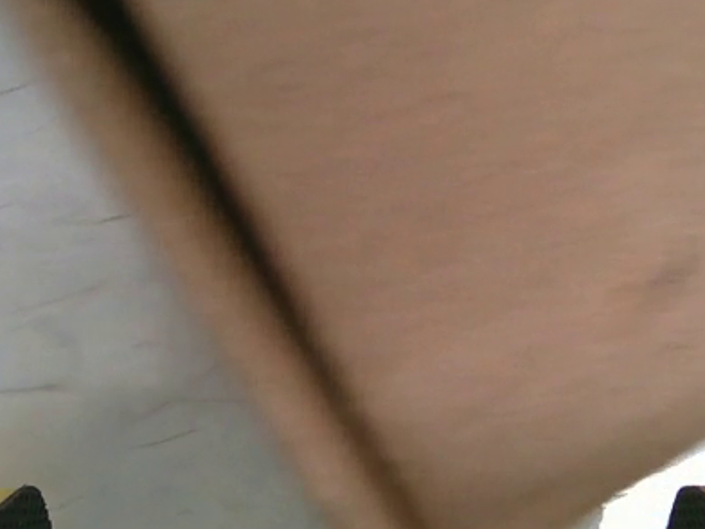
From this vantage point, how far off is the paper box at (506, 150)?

~4.4 inches

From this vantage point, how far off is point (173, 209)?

~4.0 inches

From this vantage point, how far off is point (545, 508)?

~4.4 inches

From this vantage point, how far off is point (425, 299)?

~4.3 inches

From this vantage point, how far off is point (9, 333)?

~3.9 inches

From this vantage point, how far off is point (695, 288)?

~4.6 inches

